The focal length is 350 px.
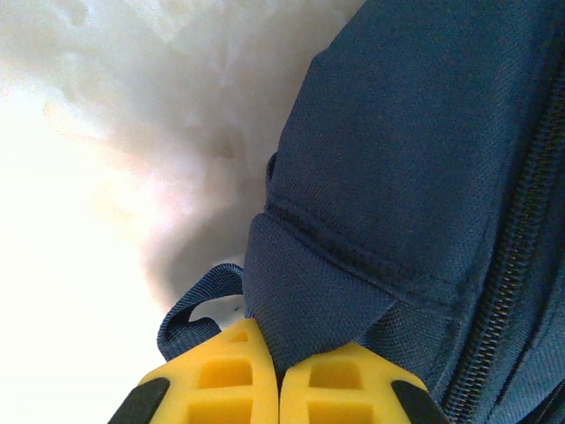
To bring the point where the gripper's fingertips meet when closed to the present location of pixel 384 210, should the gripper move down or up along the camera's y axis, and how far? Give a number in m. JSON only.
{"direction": "up", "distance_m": 0.035}

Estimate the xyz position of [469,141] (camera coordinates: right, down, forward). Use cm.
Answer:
(5.3, -2.0, 9.4)

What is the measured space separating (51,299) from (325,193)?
0.371 feet

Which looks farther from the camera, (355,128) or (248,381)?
(355,128)

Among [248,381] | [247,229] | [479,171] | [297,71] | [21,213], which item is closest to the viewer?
[248,381]

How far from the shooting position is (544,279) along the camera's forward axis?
104mm

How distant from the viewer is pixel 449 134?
95mm

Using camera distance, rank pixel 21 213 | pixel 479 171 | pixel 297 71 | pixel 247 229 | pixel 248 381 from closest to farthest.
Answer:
1. pixel 248 381
2. pixel 479 171
3. pixel 21 213
4. pixel 297 71
5. pixel 247 229

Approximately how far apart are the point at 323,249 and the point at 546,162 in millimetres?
72

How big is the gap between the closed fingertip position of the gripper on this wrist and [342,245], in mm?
31

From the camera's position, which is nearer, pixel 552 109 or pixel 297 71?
pixel 552 109

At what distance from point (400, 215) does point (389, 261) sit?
13 mm

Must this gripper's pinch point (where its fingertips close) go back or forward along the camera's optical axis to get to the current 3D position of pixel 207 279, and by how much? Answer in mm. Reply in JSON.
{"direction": "forward", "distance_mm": 57}

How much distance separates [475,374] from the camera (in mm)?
107

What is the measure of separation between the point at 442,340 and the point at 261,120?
0.108m

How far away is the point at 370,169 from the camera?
9.7 cm

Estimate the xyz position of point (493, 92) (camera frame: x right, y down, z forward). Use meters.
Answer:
(0.060, -0.034, 0.095)

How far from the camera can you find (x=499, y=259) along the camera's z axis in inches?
4.14

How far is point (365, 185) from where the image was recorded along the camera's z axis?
97 mm

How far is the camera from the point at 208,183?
149mm

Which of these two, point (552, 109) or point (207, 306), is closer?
point (552, 109)

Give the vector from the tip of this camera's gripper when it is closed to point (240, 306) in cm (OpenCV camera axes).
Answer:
(-2.1, 1.6, 9.7)

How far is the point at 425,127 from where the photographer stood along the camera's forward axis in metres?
0.096

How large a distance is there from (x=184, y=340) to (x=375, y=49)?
0.423 ft

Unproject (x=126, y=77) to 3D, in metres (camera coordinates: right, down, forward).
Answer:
(-0.050, -0.046, 0.116)

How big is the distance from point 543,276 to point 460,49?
0.236 feet

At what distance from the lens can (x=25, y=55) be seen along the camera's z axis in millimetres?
100
